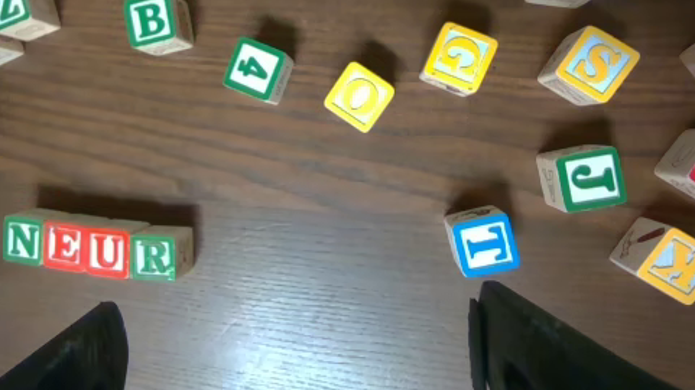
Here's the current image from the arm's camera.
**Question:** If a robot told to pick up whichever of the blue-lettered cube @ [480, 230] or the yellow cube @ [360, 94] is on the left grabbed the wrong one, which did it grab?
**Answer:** The blue-lettered cube

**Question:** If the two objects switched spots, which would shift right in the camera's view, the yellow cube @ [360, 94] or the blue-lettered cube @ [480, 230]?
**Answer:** The yellow cube

